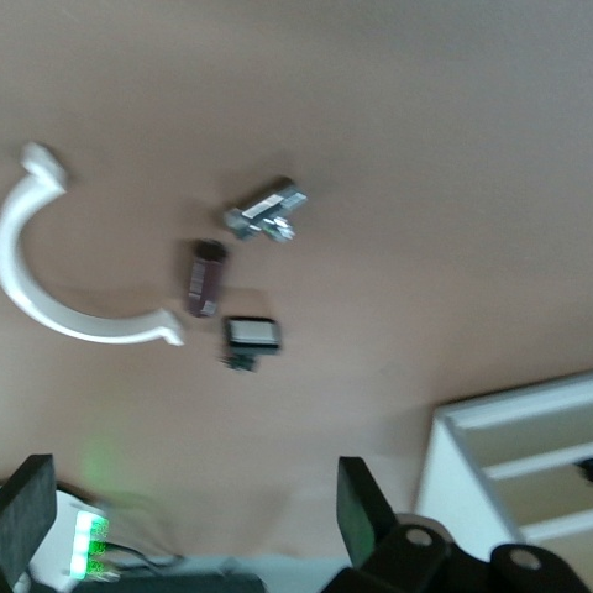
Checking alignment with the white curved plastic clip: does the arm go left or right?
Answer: Left, that's it.
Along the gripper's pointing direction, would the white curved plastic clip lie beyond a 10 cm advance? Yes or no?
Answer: yes
